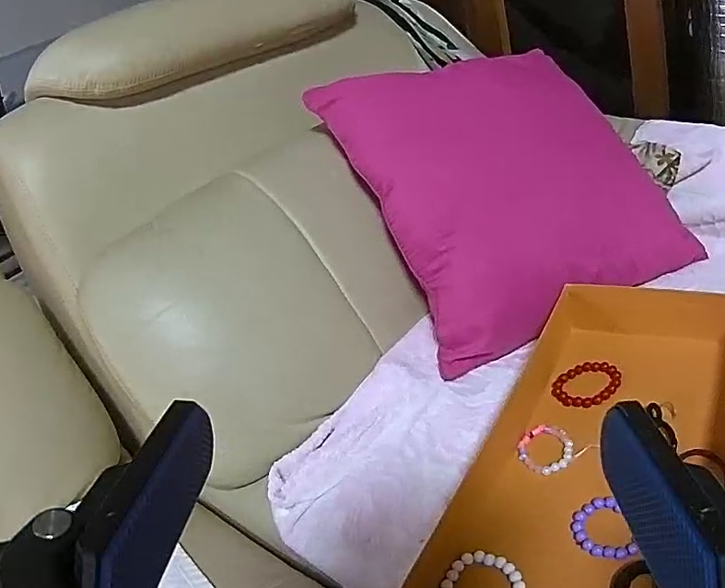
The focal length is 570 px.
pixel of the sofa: 182,269
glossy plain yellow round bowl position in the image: no glossy plain yellow round bowl in view
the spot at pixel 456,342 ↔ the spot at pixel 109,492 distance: 0.52 m
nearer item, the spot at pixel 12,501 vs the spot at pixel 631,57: the spot at pixel 12,501
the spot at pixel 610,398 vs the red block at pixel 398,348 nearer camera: not in this picture
